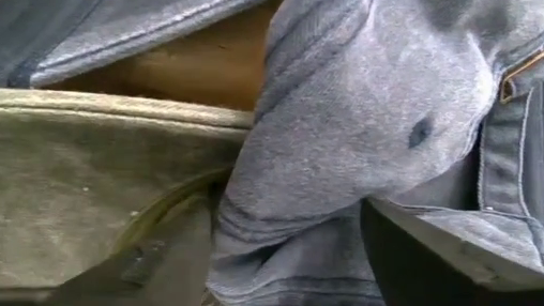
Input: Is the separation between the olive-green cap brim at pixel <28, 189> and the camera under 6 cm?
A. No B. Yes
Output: A.
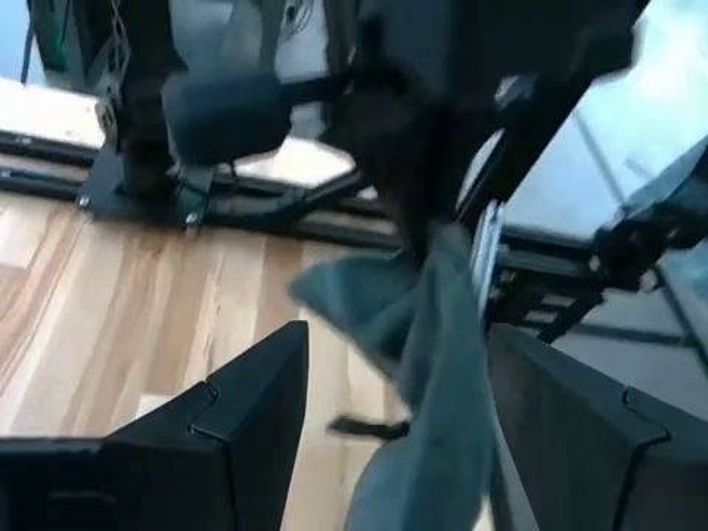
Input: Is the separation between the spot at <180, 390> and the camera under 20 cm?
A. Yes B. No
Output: B.
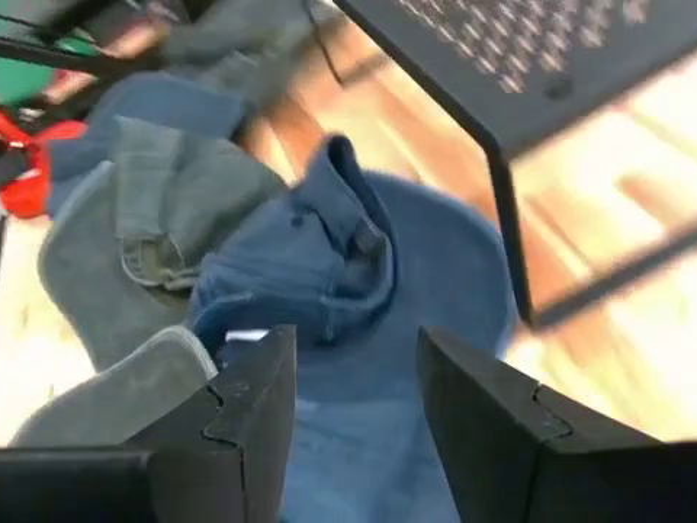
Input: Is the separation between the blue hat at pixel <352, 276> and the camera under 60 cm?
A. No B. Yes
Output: B.
